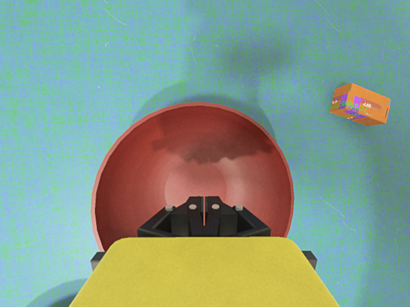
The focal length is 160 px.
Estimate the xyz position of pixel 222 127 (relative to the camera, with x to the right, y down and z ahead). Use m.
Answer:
(0.019, -0.027, 0.163)

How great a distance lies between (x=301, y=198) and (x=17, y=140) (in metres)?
0.324

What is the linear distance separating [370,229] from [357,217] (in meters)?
0.030

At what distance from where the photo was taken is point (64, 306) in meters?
0.166

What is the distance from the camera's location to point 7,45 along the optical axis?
15.7 centimetres

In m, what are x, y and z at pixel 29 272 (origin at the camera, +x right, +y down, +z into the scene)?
(-0.175, 0.118, 0.161)

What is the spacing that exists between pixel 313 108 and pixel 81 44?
0.280 m

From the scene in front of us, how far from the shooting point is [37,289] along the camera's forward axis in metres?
0.162

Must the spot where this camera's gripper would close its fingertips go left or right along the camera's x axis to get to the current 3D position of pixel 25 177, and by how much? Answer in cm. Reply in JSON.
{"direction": "left", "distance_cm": 17.7}

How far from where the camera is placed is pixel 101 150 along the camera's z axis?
17.1 cm

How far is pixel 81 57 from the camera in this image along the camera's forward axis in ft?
0.549

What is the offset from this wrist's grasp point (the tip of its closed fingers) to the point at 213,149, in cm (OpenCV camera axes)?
(1.0, -4.8, 5.9)

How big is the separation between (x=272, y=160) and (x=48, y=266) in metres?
0.250

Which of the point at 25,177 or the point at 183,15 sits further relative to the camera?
the point at 183,15

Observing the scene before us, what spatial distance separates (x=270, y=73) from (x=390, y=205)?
25.9 cm

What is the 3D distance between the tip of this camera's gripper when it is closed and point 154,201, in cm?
7.5

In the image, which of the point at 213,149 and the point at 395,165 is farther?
the point at 395,165

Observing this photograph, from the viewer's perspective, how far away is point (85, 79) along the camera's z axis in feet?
0.551

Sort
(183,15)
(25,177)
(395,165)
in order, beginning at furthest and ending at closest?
(395,165)
(183,15)
(25,177)

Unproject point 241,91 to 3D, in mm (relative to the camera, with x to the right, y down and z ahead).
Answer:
(45, -76, 196)

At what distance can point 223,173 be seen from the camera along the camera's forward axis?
18.8 centimetres

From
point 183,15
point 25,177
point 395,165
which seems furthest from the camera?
point 395,165

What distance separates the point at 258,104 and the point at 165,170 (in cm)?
13.7

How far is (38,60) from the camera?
161 millimetres

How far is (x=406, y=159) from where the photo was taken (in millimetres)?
238
